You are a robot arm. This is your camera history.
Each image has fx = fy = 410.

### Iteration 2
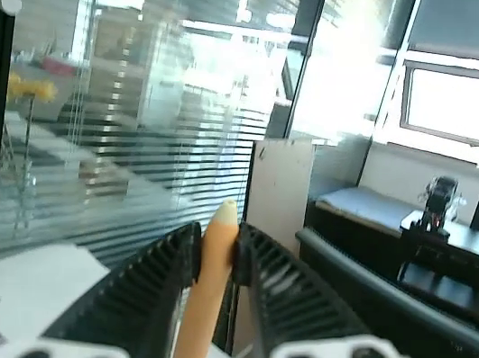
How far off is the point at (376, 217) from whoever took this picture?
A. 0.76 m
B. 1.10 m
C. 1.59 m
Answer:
C
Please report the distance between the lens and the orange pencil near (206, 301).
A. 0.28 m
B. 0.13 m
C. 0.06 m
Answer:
B
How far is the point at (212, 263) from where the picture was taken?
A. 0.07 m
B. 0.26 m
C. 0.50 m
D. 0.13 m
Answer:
D
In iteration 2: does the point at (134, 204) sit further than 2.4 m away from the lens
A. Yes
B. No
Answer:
B

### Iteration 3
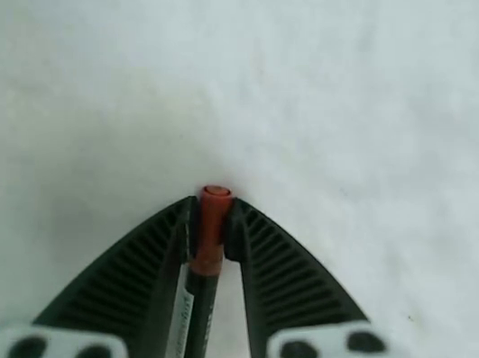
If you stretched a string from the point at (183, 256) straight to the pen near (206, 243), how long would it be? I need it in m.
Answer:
0.01 m.
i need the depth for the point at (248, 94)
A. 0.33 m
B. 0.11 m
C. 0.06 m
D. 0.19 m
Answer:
B
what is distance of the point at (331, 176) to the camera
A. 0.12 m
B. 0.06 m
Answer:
A

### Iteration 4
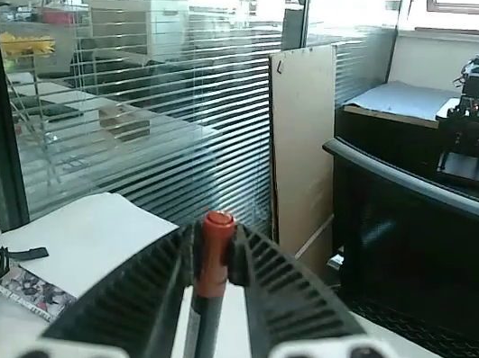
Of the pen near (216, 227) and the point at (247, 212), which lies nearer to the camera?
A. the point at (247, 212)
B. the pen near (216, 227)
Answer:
B
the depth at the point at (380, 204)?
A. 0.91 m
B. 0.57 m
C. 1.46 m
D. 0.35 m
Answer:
B

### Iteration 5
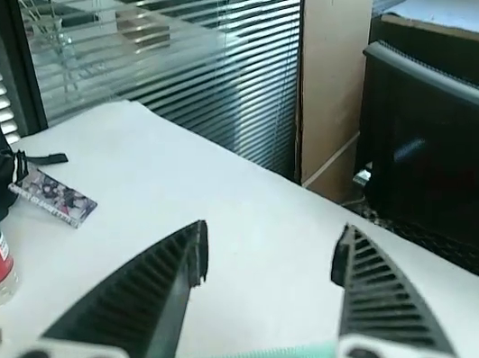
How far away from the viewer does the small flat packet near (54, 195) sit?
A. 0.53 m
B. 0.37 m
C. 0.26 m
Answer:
A
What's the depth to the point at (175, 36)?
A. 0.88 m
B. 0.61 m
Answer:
A
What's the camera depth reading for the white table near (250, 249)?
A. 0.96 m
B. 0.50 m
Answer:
B
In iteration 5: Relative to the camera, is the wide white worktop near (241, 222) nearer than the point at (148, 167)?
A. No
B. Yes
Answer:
B

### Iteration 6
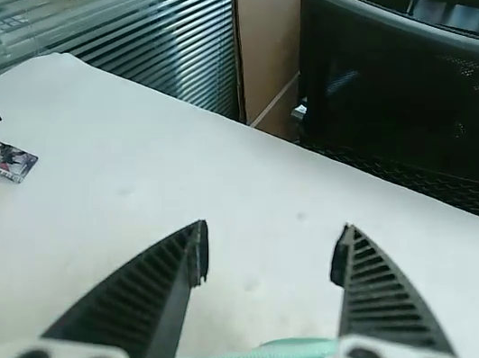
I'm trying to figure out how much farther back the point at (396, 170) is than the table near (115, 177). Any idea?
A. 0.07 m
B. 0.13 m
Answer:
B
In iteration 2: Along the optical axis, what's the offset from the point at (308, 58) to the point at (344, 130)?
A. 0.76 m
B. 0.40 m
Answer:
B
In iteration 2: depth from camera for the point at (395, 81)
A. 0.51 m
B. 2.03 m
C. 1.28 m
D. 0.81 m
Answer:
B
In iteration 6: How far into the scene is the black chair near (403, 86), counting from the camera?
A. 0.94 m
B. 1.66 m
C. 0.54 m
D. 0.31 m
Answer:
C
